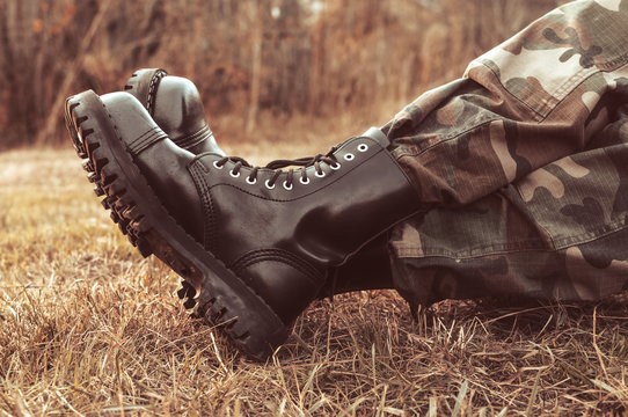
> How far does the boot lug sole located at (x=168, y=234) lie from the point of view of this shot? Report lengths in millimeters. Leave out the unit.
807
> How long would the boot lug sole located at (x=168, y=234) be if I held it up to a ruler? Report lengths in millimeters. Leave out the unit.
302
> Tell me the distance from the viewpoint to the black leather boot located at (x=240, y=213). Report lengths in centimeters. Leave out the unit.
82.2
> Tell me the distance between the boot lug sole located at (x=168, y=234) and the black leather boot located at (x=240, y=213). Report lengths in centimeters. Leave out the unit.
7.0
